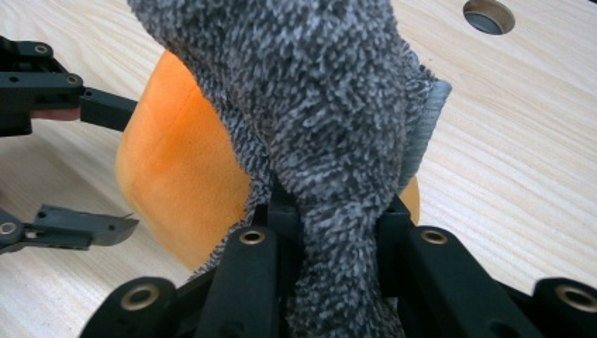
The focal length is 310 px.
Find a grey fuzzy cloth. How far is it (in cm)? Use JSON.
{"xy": [321, 92], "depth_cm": 7.3}
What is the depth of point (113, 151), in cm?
21.6
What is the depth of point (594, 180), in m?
0.226
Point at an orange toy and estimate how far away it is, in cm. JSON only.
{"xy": [183, 179], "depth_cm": 13.1}
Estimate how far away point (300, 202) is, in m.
0.081
